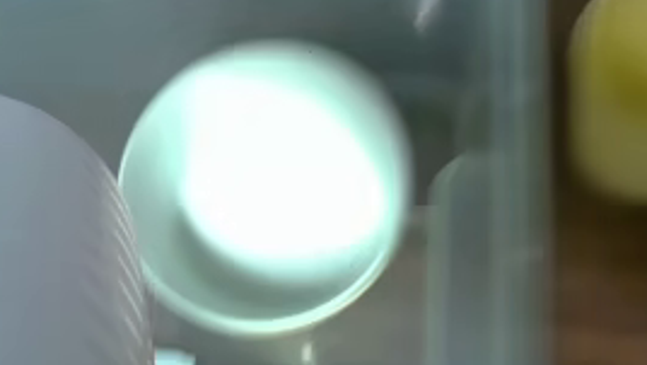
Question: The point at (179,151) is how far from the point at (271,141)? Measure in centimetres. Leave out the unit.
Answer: 4.3

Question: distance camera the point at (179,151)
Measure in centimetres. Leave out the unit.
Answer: 34.1

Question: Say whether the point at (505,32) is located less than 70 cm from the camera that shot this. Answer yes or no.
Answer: Yes.

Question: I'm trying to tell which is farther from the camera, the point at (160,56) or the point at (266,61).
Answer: point at (160,56)

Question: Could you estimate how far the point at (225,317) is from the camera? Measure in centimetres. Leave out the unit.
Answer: 31.0

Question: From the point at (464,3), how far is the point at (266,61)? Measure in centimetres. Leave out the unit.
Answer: 8.1

